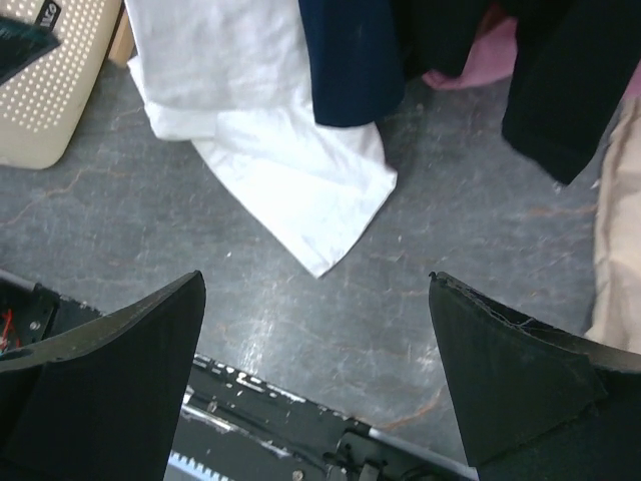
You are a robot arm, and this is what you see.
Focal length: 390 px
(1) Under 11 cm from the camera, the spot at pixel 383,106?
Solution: no
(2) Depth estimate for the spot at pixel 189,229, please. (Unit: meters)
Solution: Approximately 0.503 m.
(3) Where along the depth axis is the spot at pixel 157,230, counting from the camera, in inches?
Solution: That's 20.2 in.
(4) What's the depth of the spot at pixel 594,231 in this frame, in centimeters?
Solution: The camera is 40.3 cm from the spot at pixel 594,231.
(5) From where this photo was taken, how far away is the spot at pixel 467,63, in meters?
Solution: I'd say 0.379 m.
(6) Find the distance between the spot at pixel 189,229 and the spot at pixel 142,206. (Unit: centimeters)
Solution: About 8.1 cm apart.
